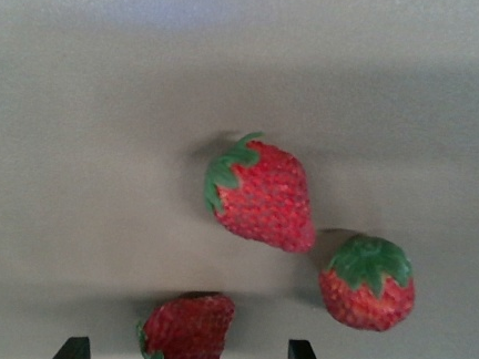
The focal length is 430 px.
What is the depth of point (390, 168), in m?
0.152
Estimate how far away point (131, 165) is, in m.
0.150
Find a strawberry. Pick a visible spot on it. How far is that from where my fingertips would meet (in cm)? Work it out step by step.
Where the fingertips would meet: pixel (191, 356), depth ~ 16.4 cm
Strawberry: pixel (255, 182), depth ~ 12.6 cm
Ahead = object depth - fingertip depth = 12.6 - 16.4 = -3.8 cm
Right of the fingertips ~ 2.1 cm
Down from the fingertips ~ -6.5 cm
Total distance = sqrt(ahead**2 + right**2 + down**2) = sqrt((-3.8)**2 + 2.1**2 + (-6.5)**2) = 7.8 cm
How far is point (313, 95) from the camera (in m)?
0.142
